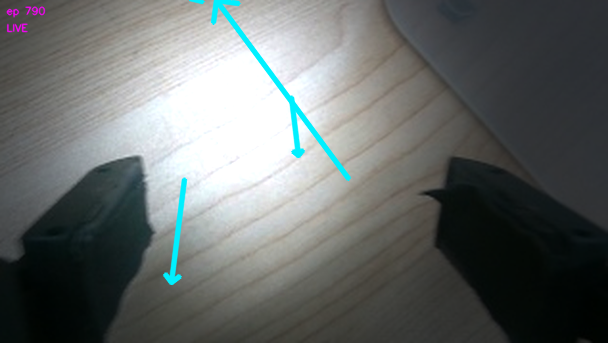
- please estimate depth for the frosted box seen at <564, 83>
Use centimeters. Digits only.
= 15.6
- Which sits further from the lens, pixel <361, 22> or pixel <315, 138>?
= pixel <361, 22>
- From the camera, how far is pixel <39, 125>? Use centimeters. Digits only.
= 11.4
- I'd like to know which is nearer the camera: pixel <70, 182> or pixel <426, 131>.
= pixel <70, 182>
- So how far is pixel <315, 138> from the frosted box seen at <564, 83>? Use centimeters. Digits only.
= 9.4
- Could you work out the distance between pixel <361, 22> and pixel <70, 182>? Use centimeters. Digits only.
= 10.9
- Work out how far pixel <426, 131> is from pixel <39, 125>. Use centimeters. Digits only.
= 11.8
